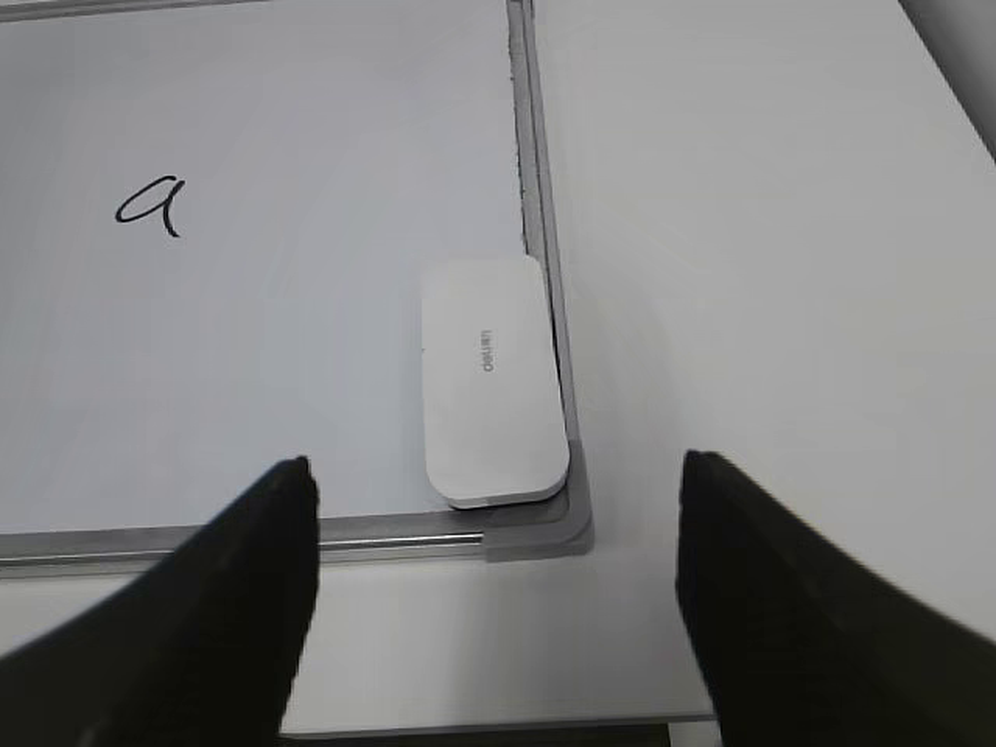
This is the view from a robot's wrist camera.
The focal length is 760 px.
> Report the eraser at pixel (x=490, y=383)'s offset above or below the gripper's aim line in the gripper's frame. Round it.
The gripper should go 9 centimetres down.
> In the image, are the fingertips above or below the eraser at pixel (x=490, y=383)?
The fingertips appear below the eraser at pixel (x=490, y=383) in the image.
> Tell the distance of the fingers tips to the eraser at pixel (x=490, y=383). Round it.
I'd put it at 24 centimetres.
